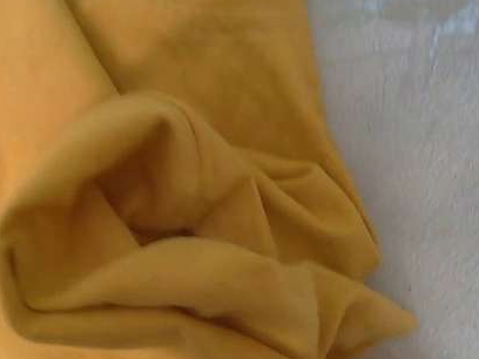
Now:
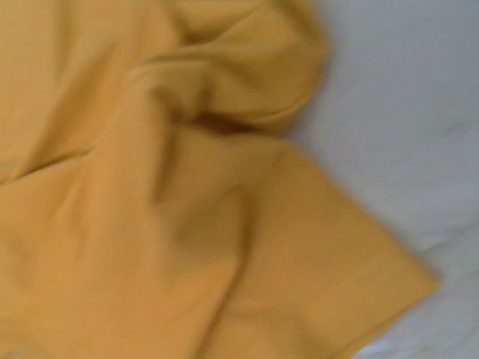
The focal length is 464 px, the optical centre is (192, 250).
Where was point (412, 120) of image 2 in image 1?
out of view
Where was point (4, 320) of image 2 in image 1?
out of view
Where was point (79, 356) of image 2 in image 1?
out of view
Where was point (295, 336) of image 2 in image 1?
out of view
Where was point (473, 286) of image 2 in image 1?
out of view
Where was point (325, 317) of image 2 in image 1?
out of view
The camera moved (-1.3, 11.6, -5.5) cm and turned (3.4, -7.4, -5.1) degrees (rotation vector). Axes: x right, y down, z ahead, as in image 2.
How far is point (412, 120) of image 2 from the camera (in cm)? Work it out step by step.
Same point in image 1: out of view, so can't triangulate
Estimated depth ≈ 18.4 cm
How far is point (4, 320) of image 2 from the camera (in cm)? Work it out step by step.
Same point in image 1: out of view, so can't triangulate
Estimated depth ≈ 27.8 cm
